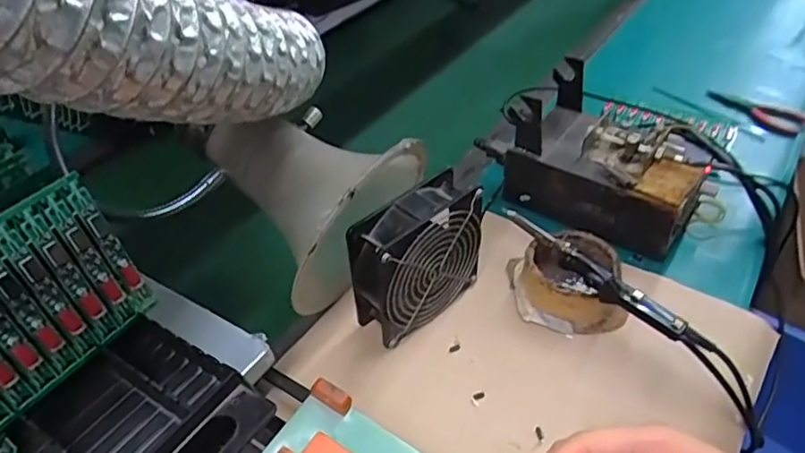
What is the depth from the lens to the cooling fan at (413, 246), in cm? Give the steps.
Edges: (354, 294), (482, 202)
Actual size parallel to the image plane: about 13.8 cm
Apparent size = sqrt((482 - 354)^2 + (294 - 202)^2) = 158 px
Focal length: about 590 px
Depth = focal length * actual size / apparent size = 590 * 13.8 / 158 = 51.5 cm
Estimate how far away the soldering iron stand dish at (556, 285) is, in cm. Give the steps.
Edges: (507, 275), (621, 275)
Actual size parallel to the image plane: about 10.2 cm
Apparent size = 621 - 507 = 114 px
Depth = focal length * actual size / apparent size = 590 * 10.2 / 114 = 52.8 cm
